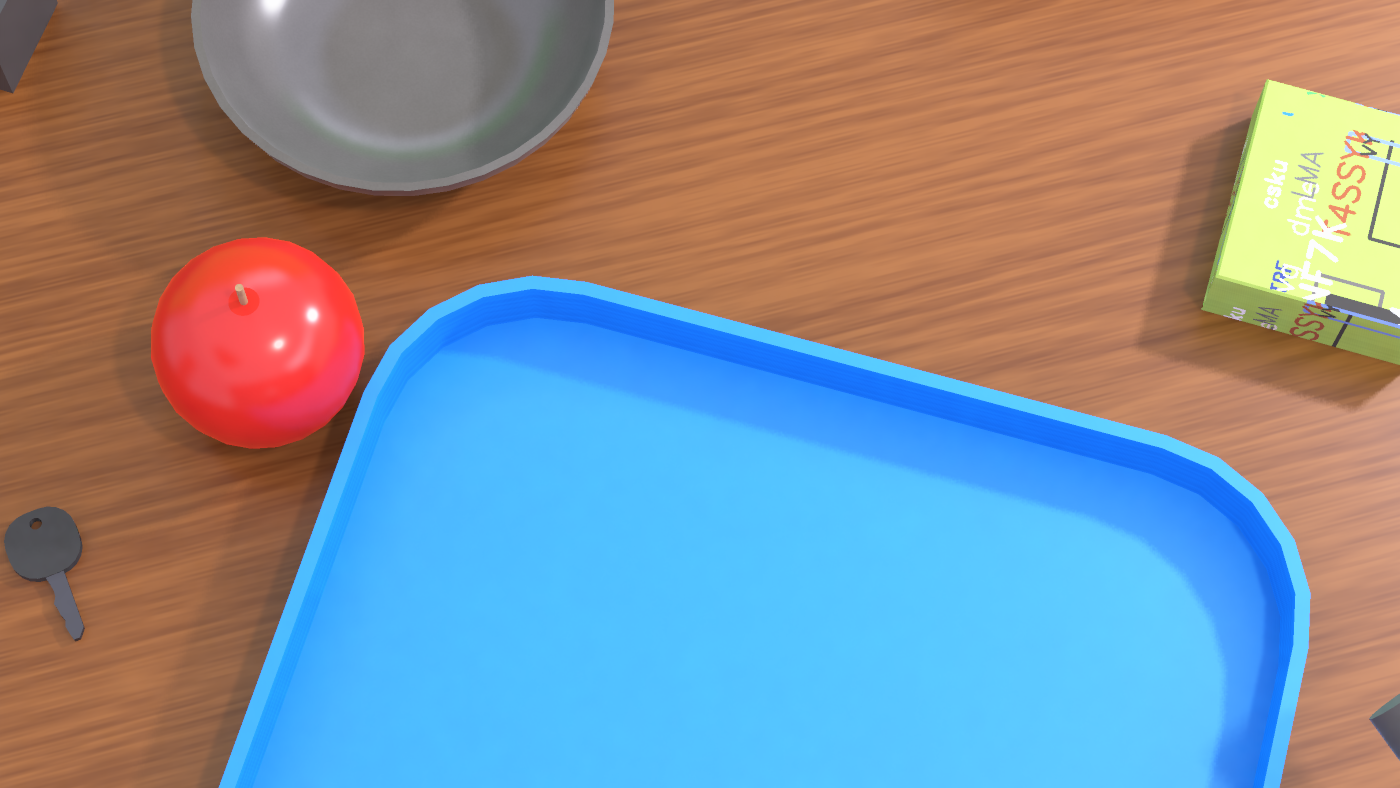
Q: Camera-to-point x=230, y=285 range, in mm? No need to be exact. Return JSON.
A: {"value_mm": 838}
Q: please estimate depth for the key at x=48, y=557
Give it in mm. No need to be exact. Return JSON.
A: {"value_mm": 865}
Q: What distance is there between point x=1221, y=178 and the key at x=48, y=557, in mm? No need to be exact. Return JSON.
A: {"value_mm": 412}
Q: how far between point x=230, y=285 and point x=1099, y=442
Give it in mm. No need to be exact. Return JSON.
A: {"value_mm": 280}
Q: Distance of point x=1241, y=607 from the lens, in mm? No need to be exact. Return JSON.
A: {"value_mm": 862}
Q: Give me the depth of point x=1135, y=448. Give it in mm. No need to be exact. Return JSON.
A: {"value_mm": 865}
